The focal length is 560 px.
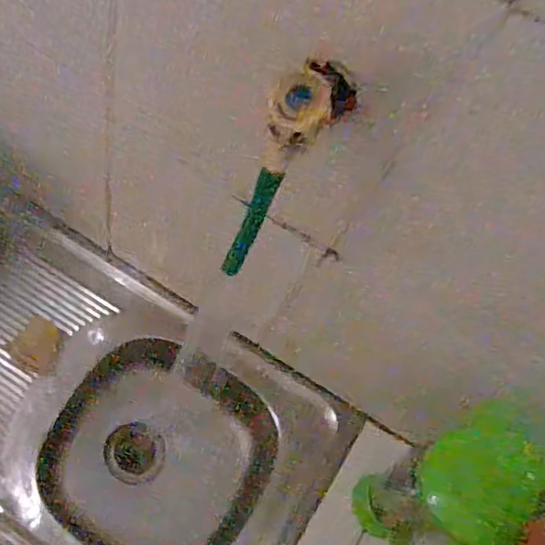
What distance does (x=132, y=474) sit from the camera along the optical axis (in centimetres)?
84.7

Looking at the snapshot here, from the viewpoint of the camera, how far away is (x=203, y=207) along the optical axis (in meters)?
0.937

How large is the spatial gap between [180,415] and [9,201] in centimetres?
43.5

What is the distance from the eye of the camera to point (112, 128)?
89.3cm

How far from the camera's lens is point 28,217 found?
2.857 ft

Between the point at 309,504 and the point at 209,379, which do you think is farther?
the point at 209,379

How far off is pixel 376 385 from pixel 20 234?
591 millimetres

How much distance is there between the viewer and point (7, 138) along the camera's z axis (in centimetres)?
85.6

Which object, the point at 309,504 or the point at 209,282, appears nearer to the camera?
the point at 309,504

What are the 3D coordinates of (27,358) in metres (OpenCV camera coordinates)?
(-0.374, 0.121, 0.825)

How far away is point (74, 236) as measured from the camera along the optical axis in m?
0.896

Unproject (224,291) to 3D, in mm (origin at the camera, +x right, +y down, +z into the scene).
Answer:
(-74, 28, 935)

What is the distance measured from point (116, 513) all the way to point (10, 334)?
33.4 centimetres

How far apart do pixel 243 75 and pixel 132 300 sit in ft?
1.148

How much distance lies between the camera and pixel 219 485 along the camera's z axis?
0.860 meters

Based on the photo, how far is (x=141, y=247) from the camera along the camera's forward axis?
0.919 metres

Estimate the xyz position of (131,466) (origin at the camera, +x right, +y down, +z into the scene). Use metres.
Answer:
(-0.215, 0.302, 0.851)

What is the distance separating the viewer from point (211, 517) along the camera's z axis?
0.832 m

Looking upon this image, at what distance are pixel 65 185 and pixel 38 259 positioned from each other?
0.120m

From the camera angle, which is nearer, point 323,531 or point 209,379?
point 323,531

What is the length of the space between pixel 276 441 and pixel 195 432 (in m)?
0.130
